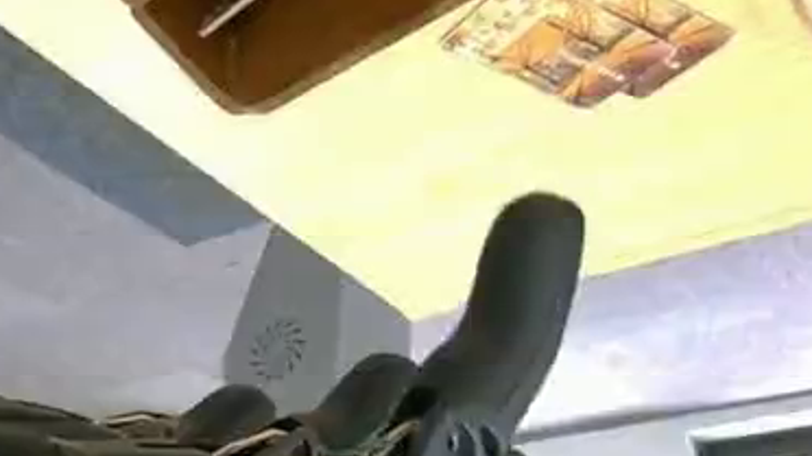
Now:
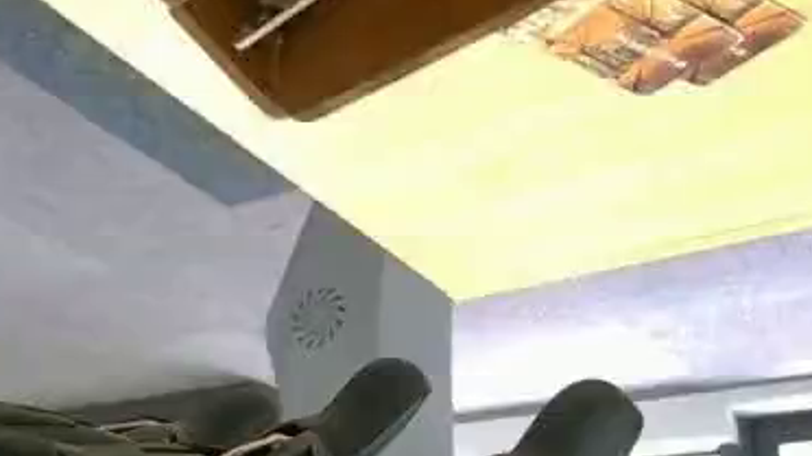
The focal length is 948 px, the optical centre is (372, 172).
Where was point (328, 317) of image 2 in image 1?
[286, 350]
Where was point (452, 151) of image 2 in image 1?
[405, 168]
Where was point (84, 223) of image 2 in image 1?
[37, 266]
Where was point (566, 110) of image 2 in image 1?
[512, 124]
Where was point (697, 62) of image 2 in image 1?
[634, 75]
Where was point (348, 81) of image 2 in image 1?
[300, 73]
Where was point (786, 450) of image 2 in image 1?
out of view
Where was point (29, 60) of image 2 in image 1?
out of view
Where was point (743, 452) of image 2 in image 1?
out of view
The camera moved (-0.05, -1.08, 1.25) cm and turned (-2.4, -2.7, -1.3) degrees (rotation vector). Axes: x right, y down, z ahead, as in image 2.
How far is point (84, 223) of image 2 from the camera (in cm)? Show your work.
In image 1: (37, 266)
Lens distortion: small
Without the rotation = (37, 266) rotated by (2.4, 2.7, 1.3) degrees = (86, 218)
Parallax in y = 218 - 223 = -5 px, too small to triangulate
Estimated depth ≈ 228.8 cm
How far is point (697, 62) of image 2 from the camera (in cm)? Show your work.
In image 1: (634, 75)
Lens distortion: small
Without the rotation = (634, 75) rotated by (2.4, 2.7, 1.3) degrees = (687, 40)
Parallax in y = 40 - 62 = -22 px
Pixels from centre = 40 - 172 = -132 px
Depth = (focal length * move down - pixels from centre * move ahead) / parallax = (948 * (-1.08) - (-132) * 1.25) / (-22) = (-1023.84 - (-165)) / (-22) = -858.84 / (-22) = 39.0 cm
